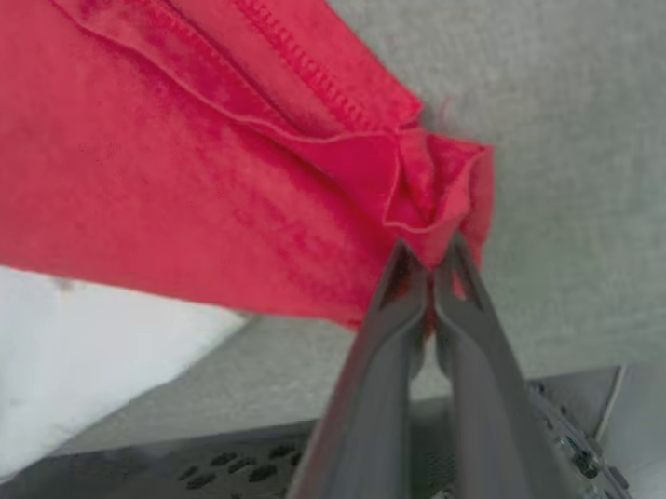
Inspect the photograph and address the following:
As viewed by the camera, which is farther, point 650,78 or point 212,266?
point 212,266

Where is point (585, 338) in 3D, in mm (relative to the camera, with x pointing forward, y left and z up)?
(106, -63, -23)

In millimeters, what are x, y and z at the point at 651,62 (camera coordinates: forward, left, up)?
(88, -71, 42)

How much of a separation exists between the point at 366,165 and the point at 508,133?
0.113ft

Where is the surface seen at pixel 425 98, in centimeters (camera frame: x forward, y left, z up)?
(10.5, -2.2, 3.6)

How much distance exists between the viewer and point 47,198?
13.3cm

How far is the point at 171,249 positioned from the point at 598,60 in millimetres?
113

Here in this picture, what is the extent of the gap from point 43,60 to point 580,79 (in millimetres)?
134

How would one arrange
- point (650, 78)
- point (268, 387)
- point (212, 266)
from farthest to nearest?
1. point (268, 387)
2. point (212, 266)
3. point (650, 78)

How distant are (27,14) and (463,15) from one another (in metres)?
0.111

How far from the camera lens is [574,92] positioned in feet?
0.310

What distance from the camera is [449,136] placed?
0.104 meters

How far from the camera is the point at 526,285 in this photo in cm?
10.7

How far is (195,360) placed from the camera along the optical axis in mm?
139

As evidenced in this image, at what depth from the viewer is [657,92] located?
89mm

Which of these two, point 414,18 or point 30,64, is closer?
point 414,18

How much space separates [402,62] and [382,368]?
0.072 metres

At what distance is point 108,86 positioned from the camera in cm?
12.3

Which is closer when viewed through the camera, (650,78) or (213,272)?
(650,78)

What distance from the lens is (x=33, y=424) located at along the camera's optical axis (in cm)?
15.9

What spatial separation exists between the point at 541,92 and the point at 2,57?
13.8cm

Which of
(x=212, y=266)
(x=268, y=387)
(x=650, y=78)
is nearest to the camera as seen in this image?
(x=650, y=78)

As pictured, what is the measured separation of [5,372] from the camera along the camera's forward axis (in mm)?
156
